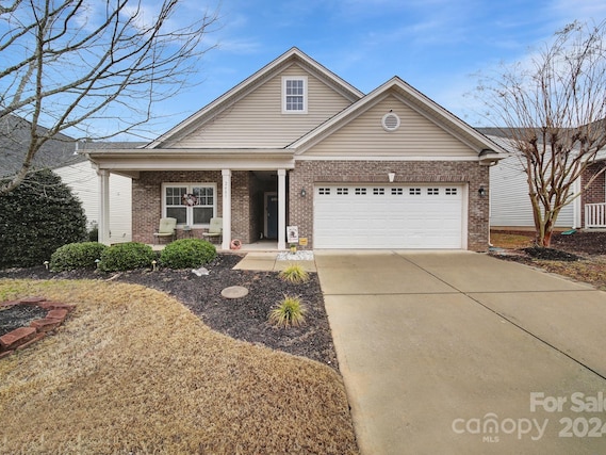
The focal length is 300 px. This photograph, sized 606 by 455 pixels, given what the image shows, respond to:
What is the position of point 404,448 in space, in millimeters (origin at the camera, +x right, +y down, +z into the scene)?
(668, 1461, 1968)

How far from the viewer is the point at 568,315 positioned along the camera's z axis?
418cm

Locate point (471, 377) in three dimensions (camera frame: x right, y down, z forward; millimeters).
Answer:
(1545, 1382, 2743)

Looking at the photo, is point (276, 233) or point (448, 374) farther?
point (276, 233)

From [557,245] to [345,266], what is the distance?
869 cm

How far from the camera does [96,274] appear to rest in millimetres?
6445

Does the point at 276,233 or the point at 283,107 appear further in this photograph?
the point at 276,233

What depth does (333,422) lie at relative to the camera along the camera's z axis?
2156mm

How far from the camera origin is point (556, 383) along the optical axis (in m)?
2.66

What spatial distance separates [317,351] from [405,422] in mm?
1173

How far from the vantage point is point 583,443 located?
2.06 meters

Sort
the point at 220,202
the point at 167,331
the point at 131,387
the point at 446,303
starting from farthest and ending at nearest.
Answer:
1. the point at 220,202
2. the point at 446,303
3. the point at 167,331
4. the point at 131,387

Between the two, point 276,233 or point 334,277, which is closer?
point 334,277

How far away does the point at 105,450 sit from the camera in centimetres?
191

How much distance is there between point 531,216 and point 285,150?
504 inches

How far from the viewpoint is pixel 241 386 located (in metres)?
2.55

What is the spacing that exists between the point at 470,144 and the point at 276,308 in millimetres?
8505

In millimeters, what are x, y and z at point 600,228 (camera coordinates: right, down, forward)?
(12190, 43, 12312)

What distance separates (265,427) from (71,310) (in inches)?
149

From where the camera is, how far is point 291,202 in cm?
941

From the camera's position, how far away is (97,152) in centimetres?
880

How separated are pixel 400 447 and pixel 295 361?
121 centimetres

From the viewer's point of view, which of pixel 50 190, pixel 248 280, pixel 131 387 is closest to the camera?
pixel 131 387
